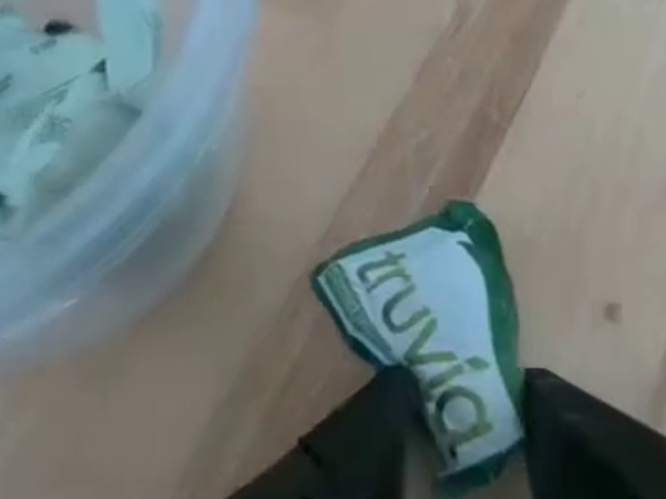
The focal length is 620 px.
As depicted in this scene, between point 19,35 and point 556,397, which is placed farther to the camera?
point 19,35

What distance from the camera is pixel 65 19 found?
12.0 cm

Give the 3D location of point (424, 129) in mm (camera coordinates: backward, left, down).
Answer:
(-109, -16, -21)

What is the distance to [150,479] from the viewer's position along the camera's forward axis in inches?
3.64

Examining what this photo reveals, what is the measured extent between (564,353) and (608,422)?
0.017 meters

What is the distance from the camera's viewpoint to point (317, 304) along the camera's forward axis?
96mm

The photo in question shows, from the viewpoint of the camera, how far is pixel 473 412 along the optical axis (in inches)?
3.33

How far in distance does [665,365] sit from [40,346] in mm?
99

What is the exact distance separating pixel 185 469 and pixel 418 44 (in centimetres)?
8.3

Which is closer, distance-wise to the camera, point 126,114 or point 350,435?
point 350,435

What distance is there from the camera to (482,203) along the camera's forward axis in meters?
0.104

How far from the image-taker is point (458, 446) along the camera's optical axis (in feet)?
0.275

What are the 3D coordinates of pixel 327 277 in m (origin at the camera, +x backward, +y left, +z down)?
(-0.093, 0.001, 0.004)

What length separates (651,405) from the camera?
0.091 metres

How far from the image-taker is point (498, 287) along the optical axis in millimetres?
89

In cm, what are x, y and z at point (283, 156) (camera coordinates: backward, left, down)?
(-10.8, 0.8, -1.6)

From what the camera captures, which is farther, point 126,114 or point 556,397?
point 126,114

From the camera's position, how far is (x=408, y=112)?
0.110 metres

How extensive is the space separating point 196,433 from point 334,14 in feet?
0.259

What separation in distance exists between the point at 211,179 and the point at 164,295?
20mm

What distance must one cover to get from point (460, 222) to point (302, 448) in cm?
4.1
